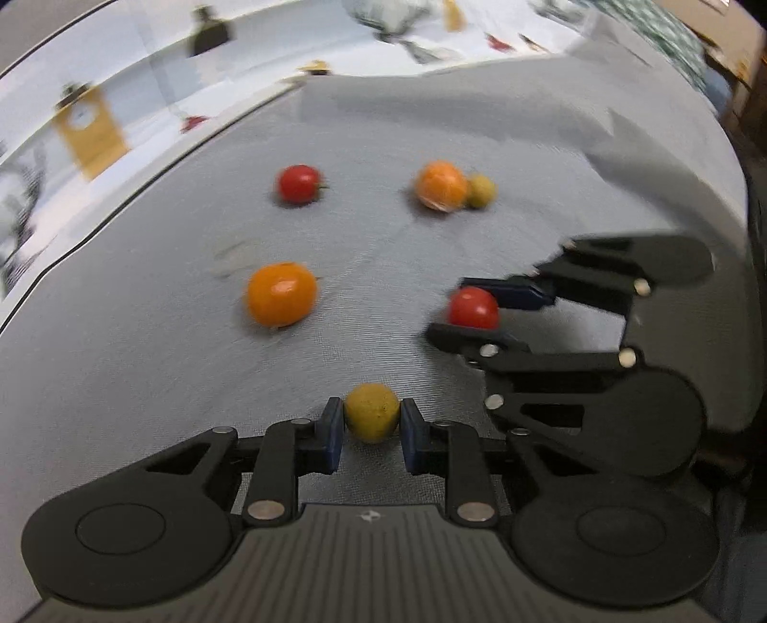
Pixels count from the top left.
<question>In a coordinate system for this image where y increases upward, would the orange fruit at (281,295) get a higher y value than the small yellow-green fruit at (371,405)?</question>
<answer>yes</answer>
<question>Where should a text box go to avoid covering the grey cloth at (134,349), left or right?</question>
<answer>right</answer>
